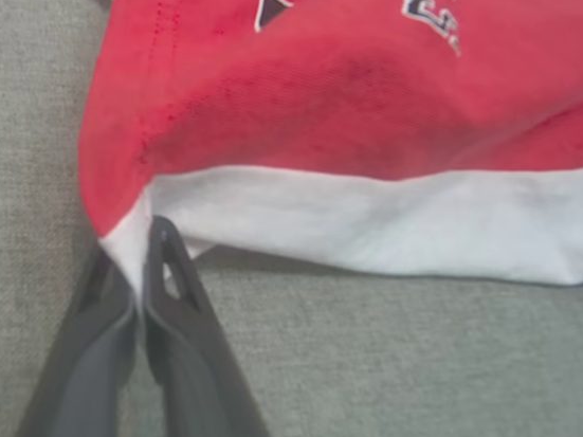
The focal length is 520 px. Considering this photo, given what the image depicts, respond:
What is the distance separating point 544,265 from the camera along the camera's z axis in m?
0.172

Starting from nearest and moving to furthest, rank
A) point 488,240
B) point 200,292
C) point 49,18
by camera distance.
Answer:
1. point 200,292
2. point 49,18
3. point 488,240

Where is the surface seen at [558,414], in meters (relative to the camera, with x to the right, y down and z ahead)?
(0.065, 0.049, 0.151)

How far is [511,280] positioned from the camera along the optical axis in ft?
0.552

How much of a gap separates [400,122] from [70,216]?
2.98 inches

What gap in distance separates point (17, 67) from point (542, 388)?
0.159m

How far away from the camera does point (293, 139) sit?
11.3 centimetres

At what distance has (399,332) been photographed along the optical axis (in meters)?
0.138

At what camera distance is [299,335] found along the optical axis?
12.4 centimetres

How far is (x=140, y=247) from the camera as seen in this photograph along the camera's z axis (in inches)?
3.50

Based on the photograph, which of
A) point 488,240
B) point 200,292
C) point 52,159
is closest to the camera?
point 200,292

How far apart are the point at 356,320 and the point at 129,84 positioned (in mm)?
77

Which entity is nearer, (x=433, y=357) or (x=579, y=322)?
(x=433, y=357)

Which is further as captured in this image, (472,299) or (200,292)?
(472,299)

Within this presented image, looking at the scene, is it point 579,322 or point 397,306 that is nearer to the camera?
point 397,306

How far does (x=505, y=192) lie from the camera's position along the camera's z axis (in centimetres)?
16.6

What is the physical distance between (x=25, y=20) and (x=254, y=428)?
0.426 ft

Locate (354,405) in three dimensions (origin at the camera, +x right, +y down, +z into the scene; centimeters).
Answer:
(1.3, 4.1, 12.3)

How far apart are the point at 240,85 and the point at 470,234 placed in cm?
8.6

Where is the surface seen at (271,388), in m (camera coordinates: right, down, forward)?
(-0.004, 0.036, 0.115)

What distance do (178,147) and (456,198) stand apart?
87mm

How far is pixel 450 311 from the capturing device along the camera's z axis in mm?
150

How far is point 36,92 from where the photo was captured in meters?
0.123
